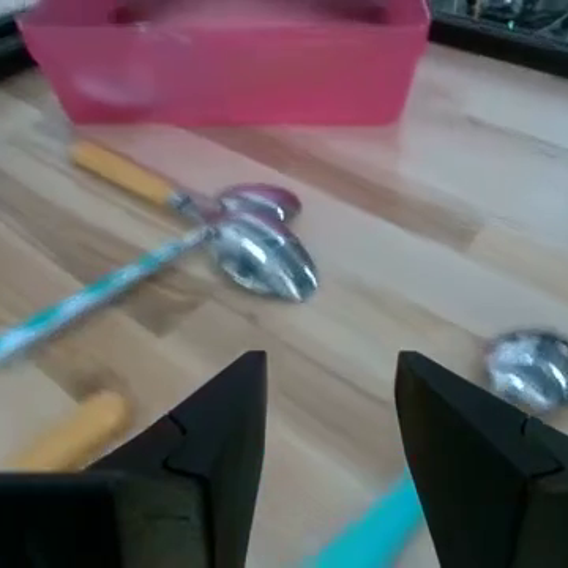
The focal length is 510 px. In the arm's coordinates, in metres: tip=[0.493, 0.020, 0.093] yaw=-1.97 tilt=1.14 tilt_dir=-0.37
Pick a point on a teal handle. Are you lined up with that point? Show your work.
Teal handle: pixel (388, 527)
Where the gripper would land if lowered straight down: (330, 529)
Gap right in the image ≈ 0.019 m
Gap up in the image ≈ -0.003 m
Image right, in the arm's axes = (cos(yaw), sin(yaw)) = (cos(-1.97), sin(-1.97)) = (-0.389, -0.921)
Image up, in the arm's axes = (-sin(yaw), cos(yaw)) = (0.921, -0.389)
Move = gap right * image right + gap up * image up = 0.019 * (-0.389, -0.921) + (-0.003) * (0.921, -0.389) = (-0.010, -0.016) m
New position = tip + move = (0.493, 0.020) + (-0.010, -0.016) = (0.483, 0.004) m
Length of the move = sqrt((-0.010)^2 + (-0.016)^2) = 0.019 m
Lined up (within 0.02 m)? 0.019 < 0.02, so yes
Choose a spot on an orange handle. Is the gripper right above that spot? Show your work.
Orange handle: pixel (104, 163)
Where the gripper would land if lowered straight down: (330, 529)
Gap right in the image ≈ -0.125 m
Gap up in the image ≈ 0.204 m
Image right, in the arm's axes = (cos(yaw), sin(yaw)) = (cos(-1.97), sin(-1.97)) = (-0.389, -0.921)
Image up, in the arm's axes = (-sin(yaw), cos(yaw)) = (0.921, -0.389)
Move = gap right * image right + gap up * image up = -0.125 * (-0.389, -0.921) + 0.204 * (0.921, -0.389) = (0.237, 0.036) m
New position = tip + move = (0.493, 0.020) + (0.237, 0.036) = (0.730, 0.056) m
Length of the move = sqrt(0.237^2 + 0.036^2) = 0.240 m
Lined up (within 0.02 m)? 0.240 >= 0.02, so no
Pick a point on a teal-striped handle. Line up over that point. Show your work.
Teal-striped handle: pixel (51, 317)
Where the gripper would land if lowered straight down: (330, 529)
Gap right in the image ≈ -0.118 m
Gap up in the image ≈ 0.082 m
Image right, in the arm's axes = (cos(yaw), sin(yaw)) = (cos(-1.97), sin(-1.97)) = (-0.389, -0.921)
Image up, in the arm's axes = (-sin(yaw), cos(yaw)) = (0.921, -0.389)
Move = gap right * image right + gap up * image up = -0.118 * (-0.389, -0.921) + 0.082 * (0.921, -0.389) = (0.121, 0.077) m
New position = tip + move = (0.493, 0.020) + (0.121, 0.077) = (0.614, 0.097) m
Length of the move = sqrt(0.121^2 + 0.077^2) = 0.143 m
Lined up before moving (within 0.02 m)? 0.143 >= 0.02, so no
